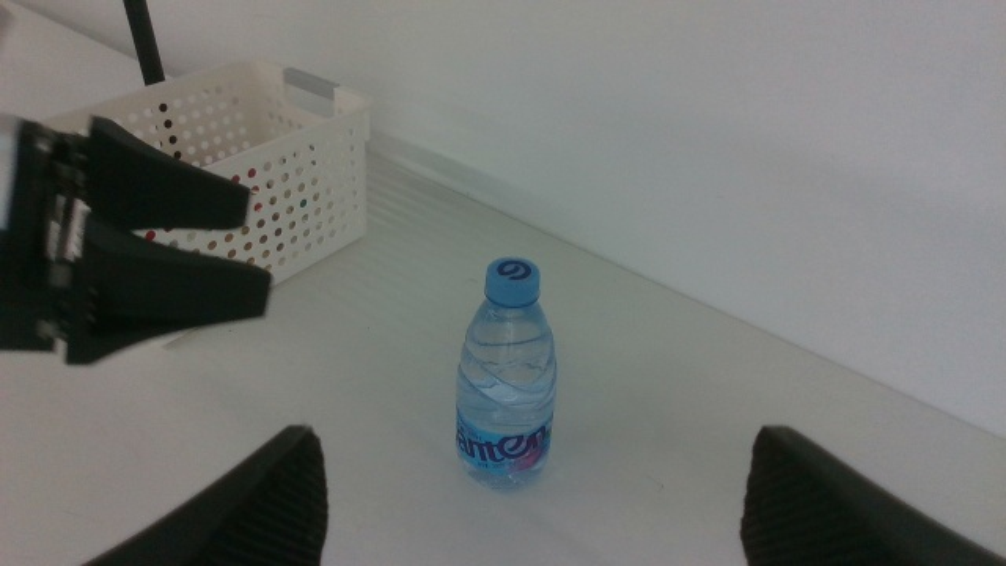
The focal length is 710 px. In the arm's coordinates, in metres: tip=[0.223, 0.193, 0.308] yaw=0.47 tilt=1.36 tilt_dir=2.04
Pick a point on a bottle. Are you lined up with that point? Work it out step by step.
Bottle: at (506, 379)
Going straight down, the gripper lands: below the picture
Offset right in the picture ≈ 0.002 m
Offset up in the picture ≈ 0.239 m
Picture right, in the arm's axes = (cos(yaw), sin(yaw)) = (cos(0.47), sin(0.47)) = (0.892, 0.453)
Picture up, in the arm's axes = (-sin(yaw), cos(yaw)) = (-0.453, 0.892)
Move = offset right × picture right + offset up × picture up = 0.002 × (0.892, 0.453) + 0.239 × (-0.453, 0.892) = (-0.106, 0.214) m
Goal = tip + move = (0.223, 0.193) + (-0.106, 0.214) = (0.117, 0.407) m
Length of the move = √((-0.106)² + 0.214²) = 0.239 m
Lined up (within 0.02 m)? 0.239 ≥ 0.02, so no
